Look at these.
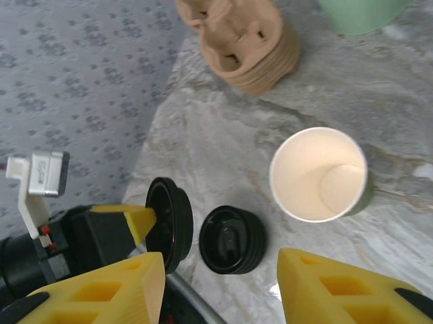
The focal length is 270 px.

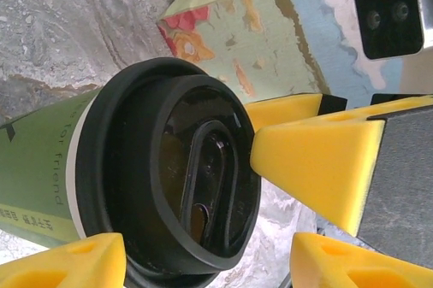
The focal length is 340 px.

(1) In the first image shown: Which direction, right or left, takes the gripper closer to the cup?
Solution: right
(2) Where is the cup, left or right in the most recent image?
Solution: left
